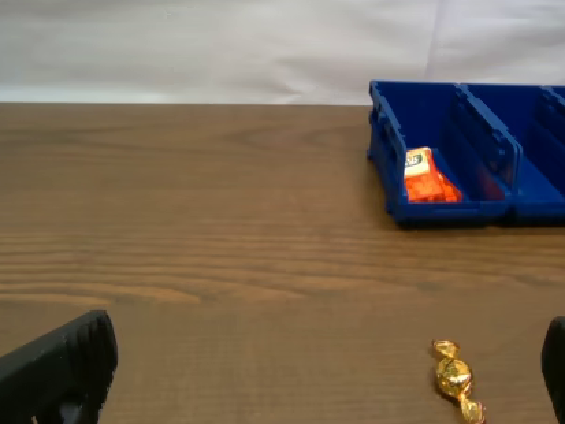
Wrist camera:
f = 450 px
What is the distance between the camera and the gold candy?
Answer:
26.3 cm.
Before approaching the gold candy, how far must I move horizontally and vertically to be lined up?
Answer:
Right 7.2 cm, down 14.5 cm.
